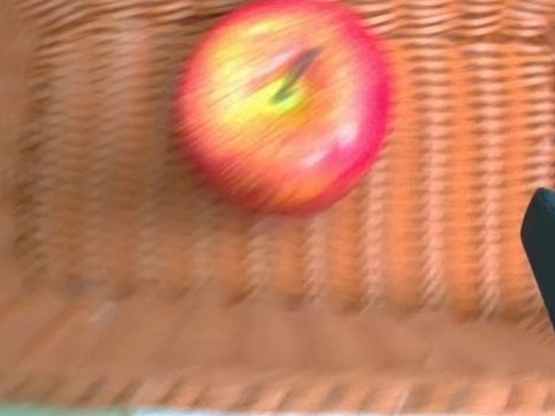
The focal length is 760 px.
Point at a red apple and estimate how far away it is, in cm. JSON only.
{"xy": [285, 91], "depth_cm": 25.6}
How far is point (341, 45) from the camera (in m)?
0.254
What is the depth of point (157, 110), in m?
0.330
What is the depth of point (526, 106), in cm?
32.0
